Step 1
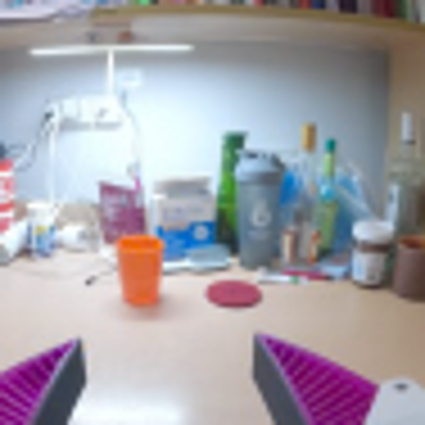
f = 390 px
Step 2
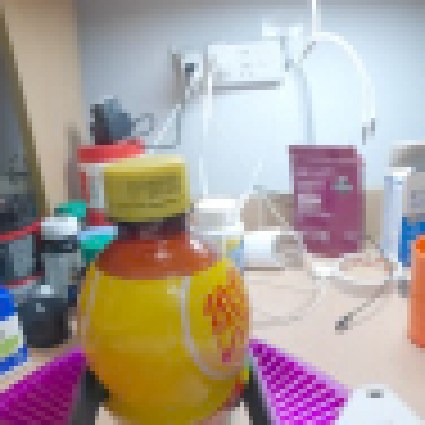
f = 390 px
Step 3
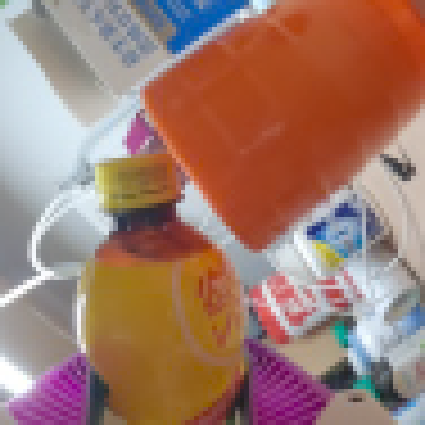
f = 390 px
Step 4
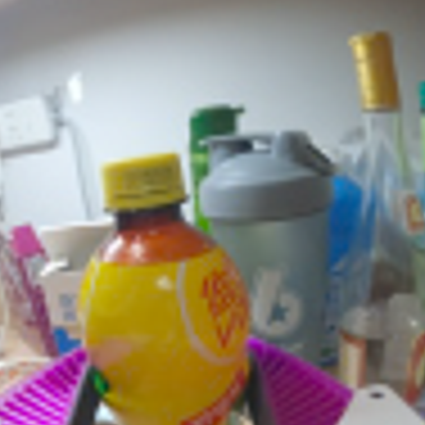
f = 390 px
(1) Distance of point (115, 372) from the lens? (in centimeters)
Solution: roughly 11.0 centimetres
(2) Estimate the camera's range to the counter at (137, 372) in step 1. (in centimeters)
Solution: roughly 43.9 centimetres
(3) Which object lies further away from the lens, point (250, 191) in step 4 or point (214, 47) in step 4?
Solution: point (214, 47) in step 4
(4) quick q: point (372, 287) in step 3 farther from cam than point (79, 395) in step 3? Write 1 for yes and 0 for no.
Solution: 1
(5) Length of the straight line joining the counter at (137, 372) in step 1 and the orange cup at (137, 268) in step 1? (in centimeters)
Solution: roughly 18.0 centimetres
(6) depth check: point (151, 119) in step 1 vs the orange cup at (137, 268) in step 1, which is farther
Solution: point (151, 119) in step 1
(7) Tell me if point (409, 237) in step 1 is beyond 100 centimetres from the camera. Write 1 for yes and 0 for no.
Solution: 0
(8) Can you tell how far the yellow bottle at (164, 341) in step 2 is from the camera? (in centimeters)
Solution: roughly 10.7 centimetres
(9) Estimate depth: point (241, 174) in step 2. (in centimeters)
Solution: roughly 74.5 centimetres
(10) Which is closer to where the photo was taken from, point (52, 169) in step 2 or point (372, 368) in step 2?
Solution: point (372, 368) in step 2
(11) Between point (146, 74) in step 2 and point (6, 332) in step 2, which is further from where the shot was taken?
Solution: point (146, 74) in step 2
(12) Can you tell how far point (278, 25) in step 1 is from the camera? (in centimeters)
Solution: roughly 64.8 centimetres
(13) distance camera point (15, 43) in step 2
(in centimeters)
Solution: roughly 39.9 centimetres
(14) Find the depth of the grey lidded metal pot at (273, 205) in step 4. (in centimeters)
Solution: roughly 22.8 centimetres
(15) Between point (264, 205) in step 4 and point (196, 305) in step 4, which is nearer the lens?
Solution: point (196, 305) in step 4
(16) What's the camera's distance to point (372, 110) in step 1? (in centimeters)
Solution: roughly 100.8 centimetres
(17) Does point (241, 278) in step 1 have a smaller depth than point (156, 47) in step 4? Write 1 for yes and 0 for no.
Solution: 0
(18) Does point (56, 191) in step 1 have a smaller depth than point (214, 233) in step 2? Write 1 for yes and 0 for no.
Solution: 0
